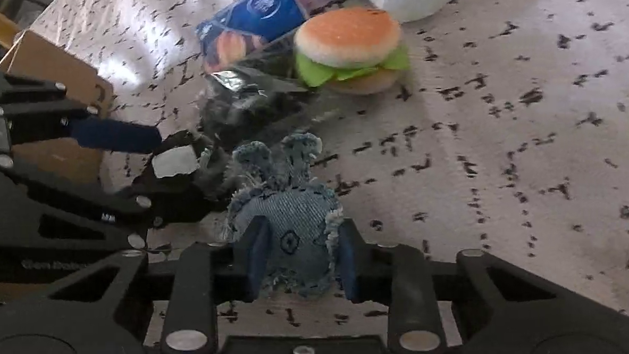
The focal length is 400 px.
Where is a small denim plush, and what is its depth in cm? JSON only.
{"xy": [303, 211], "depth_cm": 14.3}
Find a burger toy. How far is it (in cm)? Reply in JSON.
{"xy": [347, 49], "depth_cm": 17.4}
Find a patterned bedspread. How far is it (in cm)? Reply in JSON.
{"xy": [548, 131], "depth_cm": 14.4}
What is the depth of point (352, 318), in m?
0.147
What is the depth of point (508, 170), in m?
0.149
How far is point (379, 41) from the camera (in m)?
0.173
